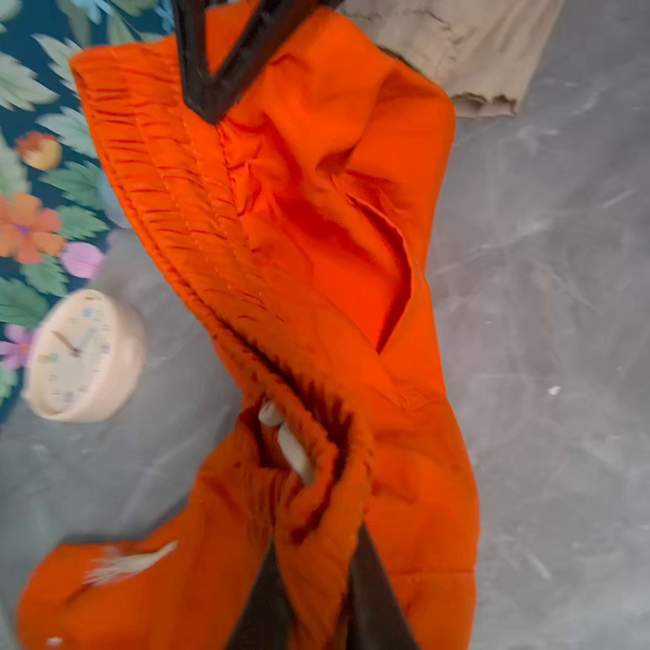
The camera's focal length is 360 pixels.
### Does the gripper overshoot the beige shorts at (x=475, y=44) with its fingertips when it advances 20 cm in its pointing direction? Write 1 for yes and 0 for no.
0

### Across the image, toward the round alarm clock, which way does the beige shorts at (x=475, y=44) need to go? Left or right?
Left.

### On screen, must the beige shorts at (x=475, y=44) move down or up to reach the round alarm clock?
Down.

